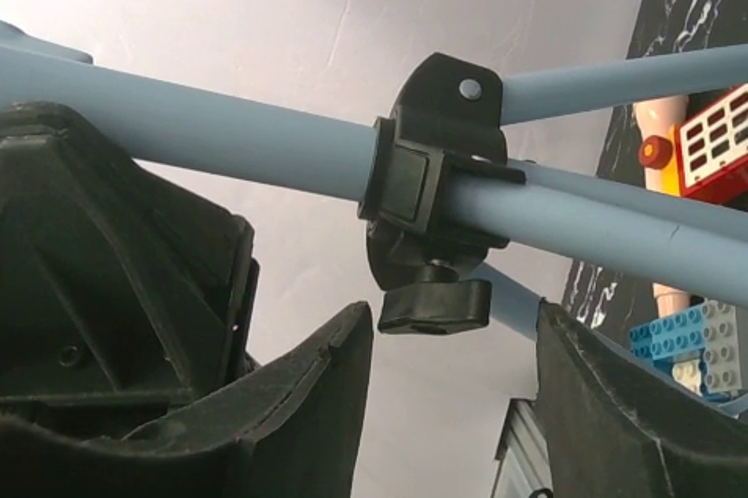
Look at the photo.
Measured directly from the gripper's fingertips, is the light-blue perforated metal music stand located at (663, 239) at most 0.12 meters away? Return a boolean. Answer: true
How does the light-blue perforated metal music stand located at (663, 239) compare with the red studded toy brick located at (733, 137) in distance from the camera? Answer closer or farther. Answer: closer
In camera depth, does carrying the light-blue perforated metal music stand located at (663, 239) to the blue studded toy brick located at (695, 341) take it farther from the lens or closer to the lens? Answer: farther
Given the light-blue perforated metal music stand located at (663, 239), is the red studded toy brick located at (733, 137) down or up from it in the picture? Answer: up
Left or right: which lateral move takes the gripper away from the red studded toy brick located at (733, 137)? Answer: left
Is moving the gripper left a move away from the blue studded toy brick located at (695, 341)? Return a boolean. Answer: true
To drag the light-blue perforated metal music stand located at (663, 239) across to the blue studded toy brick located at (695, 341), does it go up or down in the image? Answer: down
